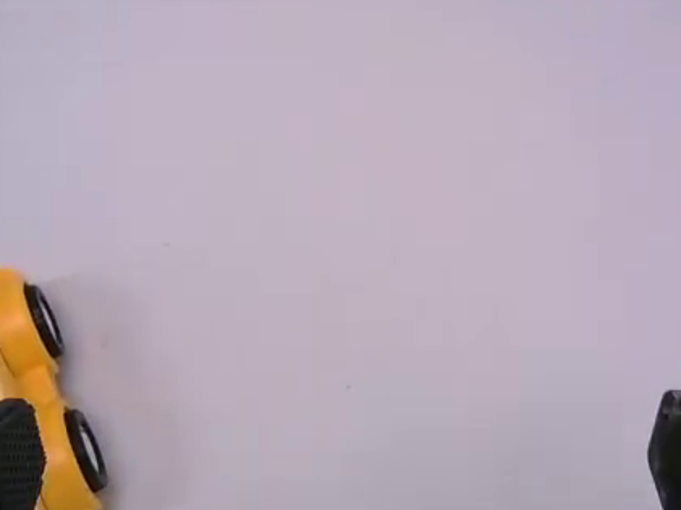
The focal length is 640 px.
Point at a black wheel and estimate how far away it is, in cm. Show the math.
Location: (81, 434)
Edges: (69, 409), (103, 489)
Apparent span = √((103 − 69)² + (489 − 409)²) = 87 px
Actual span ≈ 2.7 cm
Depth = focal length × actual span ÷ apparent span = 640 × 2.7 ÷ 87 = 19.9 cm
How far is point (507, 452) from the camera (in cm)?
22.3
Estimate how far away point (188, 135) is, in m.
0.283
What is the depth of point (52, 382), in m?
0.204
